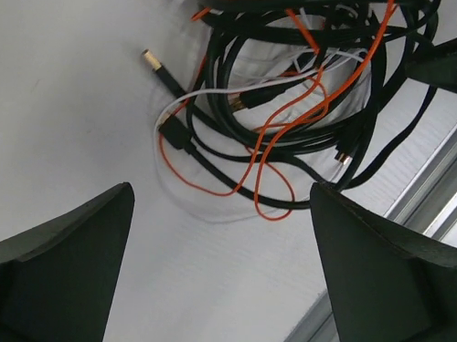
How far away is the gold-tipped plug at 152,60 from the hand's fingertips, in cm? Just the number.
11.0
